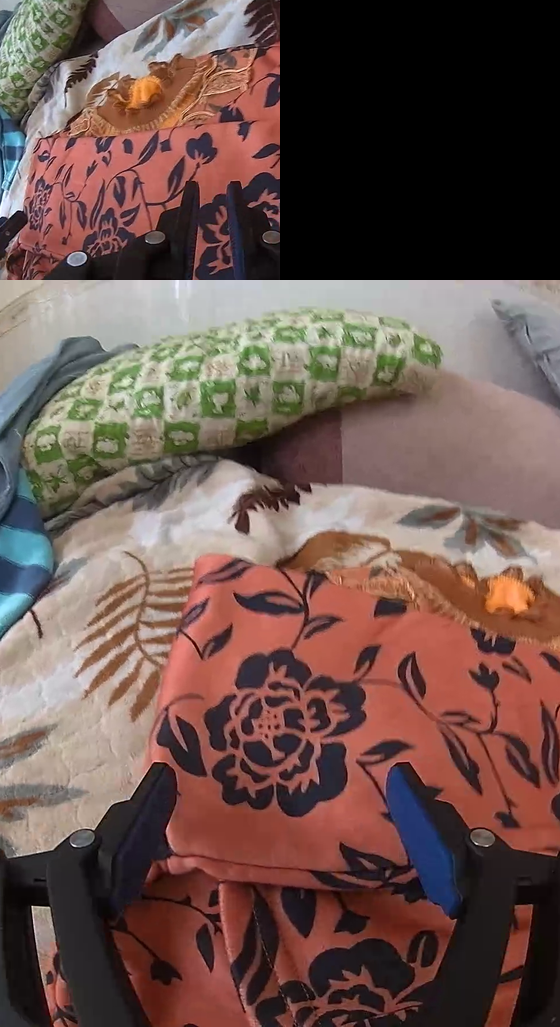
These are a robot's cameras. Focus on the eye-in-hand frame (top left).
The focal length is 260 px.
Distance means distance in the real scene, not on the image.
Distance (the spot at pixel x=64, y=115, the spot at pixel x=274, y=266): 0.432 m
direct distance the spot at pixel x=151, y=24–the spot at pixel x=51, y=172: 0.273 m
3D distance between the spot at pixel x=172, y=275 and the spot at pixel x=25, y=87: 0.619 m
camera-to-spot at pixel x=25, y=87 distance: 0.587 m
